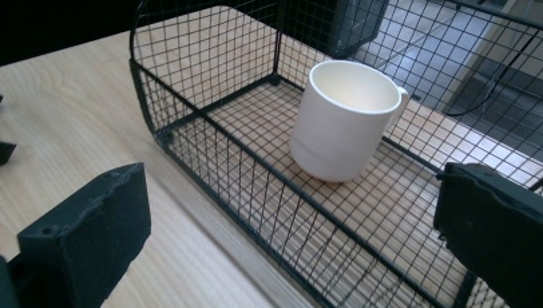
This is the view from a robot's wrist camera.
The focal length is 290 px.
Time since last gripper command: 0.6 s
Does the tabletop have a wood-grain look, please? Yes, it does.
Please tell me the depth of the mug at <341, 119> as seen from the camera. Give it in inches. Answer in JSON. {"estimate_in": 9.2}
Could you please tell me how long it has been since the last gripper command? 0.6 s
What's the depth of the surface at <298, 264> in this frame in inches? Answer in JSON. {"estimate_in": 9.5}
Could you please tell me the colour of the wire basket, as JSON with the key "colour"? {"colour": "black"}
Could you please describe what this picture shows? A white mug stands inside a black wire mesh basket on a light wood-grain table, with dark gripper fingers visible at the edges of the view.
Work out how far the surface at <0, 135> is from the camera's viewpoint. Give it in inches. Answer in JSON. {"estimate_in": 12.4}
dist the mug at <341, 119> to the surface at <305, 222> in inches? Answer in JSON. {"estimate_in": 3.9}
